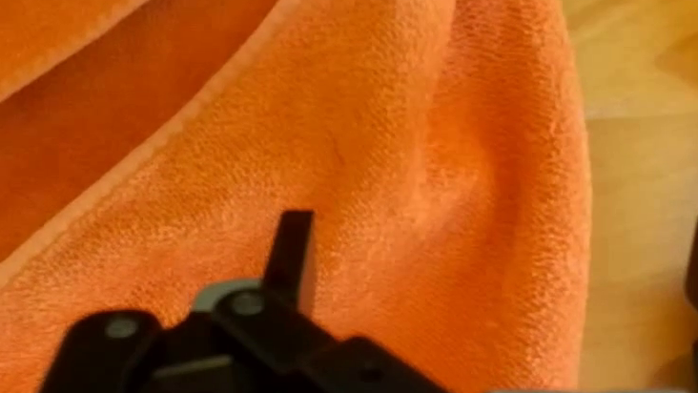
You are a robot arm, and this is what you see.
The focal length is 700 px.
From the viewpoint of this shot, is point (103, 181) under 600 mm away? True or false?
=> true
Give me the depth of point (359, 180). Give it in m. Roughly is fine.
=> Point (359, 180) sits about 0.23 m away.
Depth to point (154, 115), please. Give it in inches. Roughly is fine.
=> Its depth is about 10 in.
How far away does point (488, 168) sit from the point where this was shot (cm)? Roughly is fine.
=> 22 cm or so.
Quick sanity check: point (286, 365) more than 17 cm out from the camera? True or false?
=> false
